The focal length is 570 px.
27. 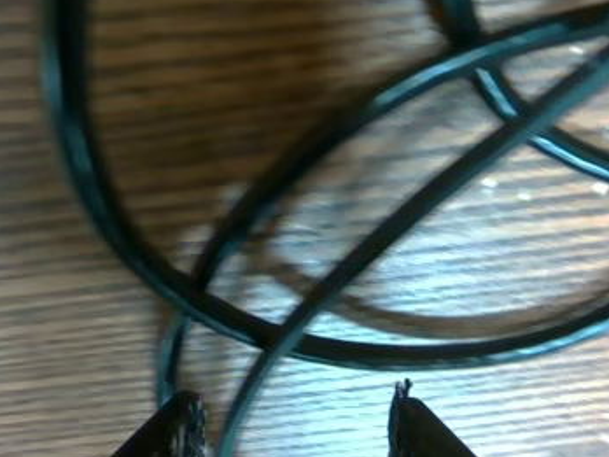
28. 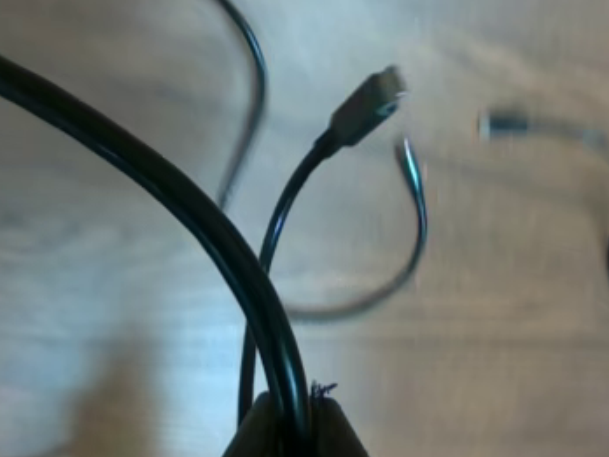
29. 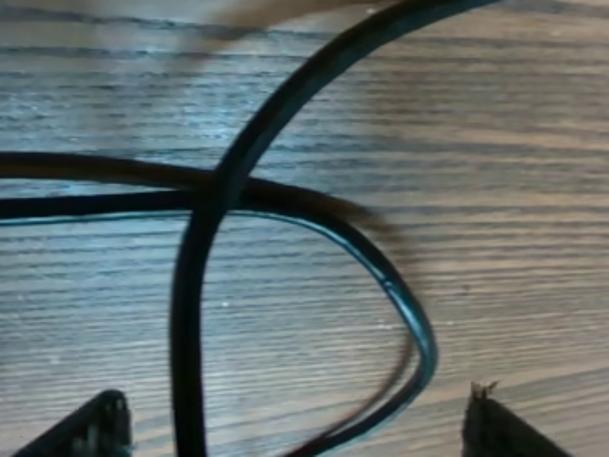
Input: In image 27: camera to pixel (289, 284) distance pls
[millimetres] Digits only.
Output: 108
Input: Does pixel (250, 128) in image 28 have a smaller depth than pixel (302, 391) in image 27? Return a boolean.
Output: false
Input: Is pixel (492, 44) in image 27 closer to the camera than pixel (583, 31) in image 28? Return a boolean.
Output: true
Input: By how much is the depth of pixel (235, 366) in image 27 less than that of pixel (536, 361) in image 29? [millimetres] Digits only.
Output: 61
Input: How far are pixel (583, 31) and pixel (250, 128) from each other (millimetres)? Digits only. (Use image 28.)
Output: 216
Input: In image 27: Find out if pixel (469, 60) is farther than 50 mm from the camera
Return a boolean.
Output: true
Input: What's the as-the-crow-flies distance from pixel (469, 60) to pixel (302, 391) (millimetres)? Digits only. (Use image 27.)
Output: 74
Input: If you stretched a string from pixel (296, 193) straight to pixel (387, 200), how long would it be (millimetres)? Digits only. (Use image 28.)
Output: 62
